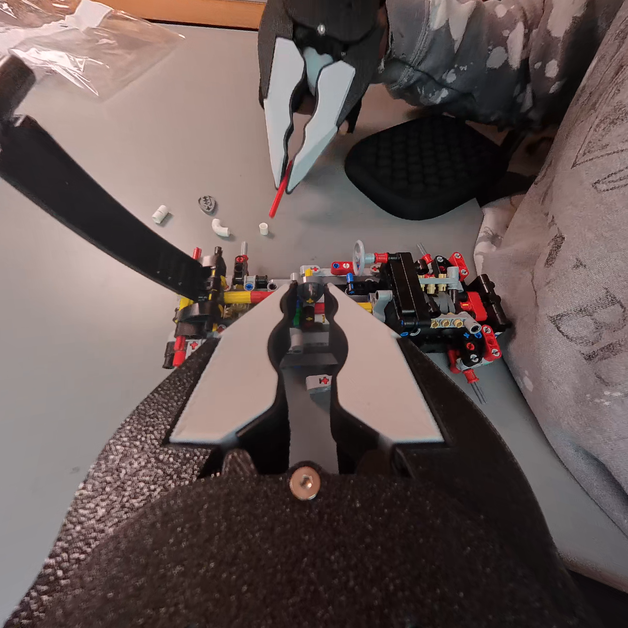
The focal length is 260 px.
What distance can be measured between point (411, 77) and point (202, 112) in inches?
9.83

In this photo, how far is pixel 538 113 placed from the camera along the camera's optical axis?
0.974 feet

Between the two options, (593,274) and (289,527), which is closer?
(289,527)

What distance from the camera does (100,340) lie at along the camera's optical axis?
7.31 inches

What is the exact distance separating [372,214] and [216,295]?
18.4 cm

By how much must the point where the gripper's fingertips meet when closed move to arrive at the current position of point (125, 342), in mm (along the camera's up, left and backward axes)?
(-35, 133, -34)

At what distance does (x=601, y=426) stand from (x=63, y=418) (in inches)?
11.96

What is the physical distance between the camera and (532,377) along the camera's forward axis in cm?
17.1

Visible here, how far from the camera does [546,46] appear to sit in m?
0.252

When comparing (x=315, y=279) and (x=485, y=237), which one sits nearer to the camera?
(x=315, y=279)

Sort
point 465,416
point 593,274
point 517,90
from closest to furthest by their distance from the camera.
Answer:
1. point 465,416
2. point 593,274
3. point 517,90

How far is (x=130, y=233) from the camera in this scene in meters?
0.115

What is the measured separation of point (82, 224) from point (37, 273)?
6.76 inches

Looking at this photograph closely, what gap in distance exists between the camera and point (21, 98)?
0.082 meters

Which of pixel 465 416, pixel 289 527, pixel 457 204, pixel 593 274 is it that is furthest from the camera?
pixel 457 204

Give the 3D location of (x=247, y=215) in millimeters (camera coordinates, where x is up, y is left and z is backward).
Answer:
(94, 64, -253)

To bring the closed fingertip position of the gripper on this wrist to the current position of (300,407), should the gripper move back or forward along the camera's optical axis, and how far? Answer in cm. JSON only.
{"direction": "forward", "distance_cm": 2.2}

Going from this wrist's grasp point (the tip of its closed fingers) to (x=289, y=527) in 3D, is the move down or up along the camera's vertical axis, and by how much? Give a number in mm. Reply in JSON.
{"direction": "down", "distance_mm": 51}

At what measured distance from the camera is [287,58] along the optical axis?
20.2 centimetres

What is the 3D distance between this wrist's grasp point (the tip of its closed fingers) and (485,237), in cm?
18.8

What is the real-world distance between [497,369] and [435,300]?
76mm

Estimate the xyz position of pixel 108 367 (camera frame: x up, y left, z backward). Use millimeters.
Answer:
(-36, 139, -178)

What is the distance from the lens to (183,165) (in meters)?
0.281

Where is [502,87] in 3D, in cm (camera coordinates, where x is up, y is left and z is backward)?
(25.1, -20.9, -29.3)

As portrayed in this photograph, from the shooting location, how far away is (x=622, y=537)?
151 mm

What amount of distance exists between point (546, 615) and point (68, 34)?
0.638 metres

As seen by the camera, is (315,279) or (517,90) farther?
(517,90)
